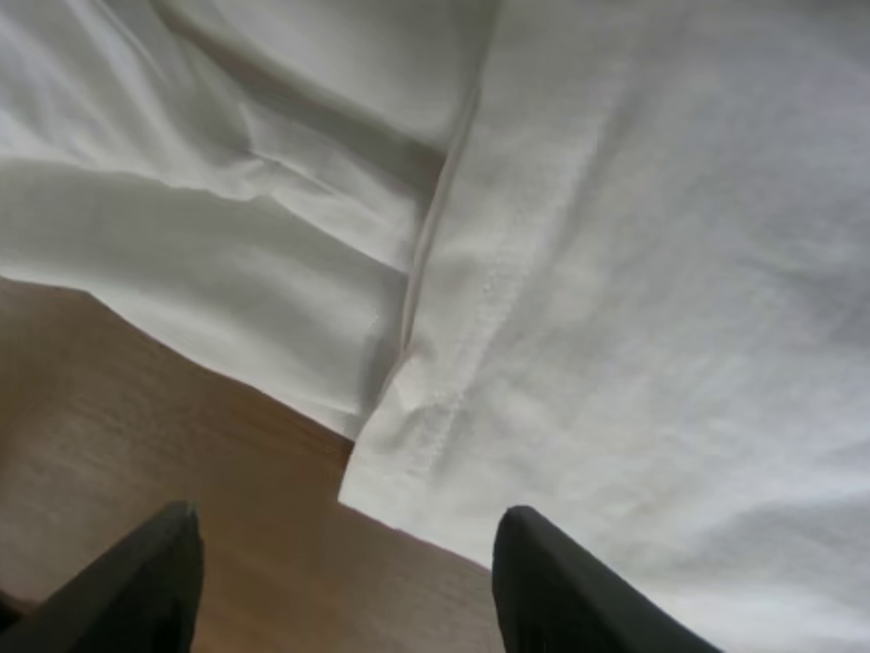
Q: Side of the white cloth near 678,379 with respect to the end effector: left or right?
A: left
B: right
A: B: right
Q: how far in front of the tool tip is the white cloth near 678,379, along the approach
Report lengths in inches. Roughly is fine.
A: 2 in
